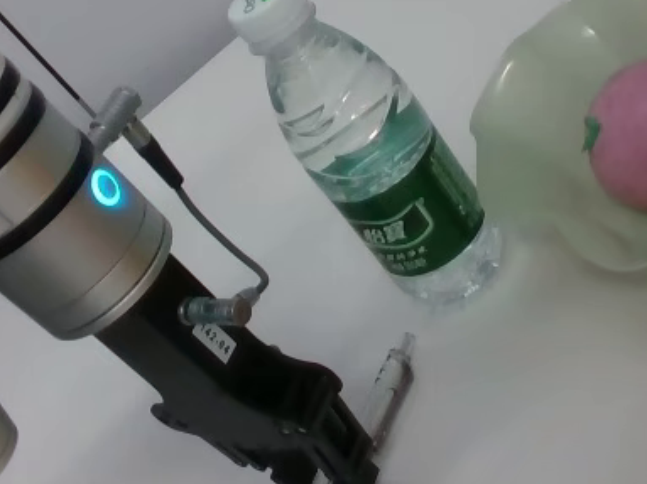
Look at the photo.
the bottle at 372,169 distance from lens: 17.3 in
point 465,483 distance from lens: 16.6 in
point 355,354 distance from lens: 20.1 in
point 489,297 distance from lens: 19.1 in
point 173,301 distance from lens: 14.3 in
point 98,69 distance from lens: 34.3 in
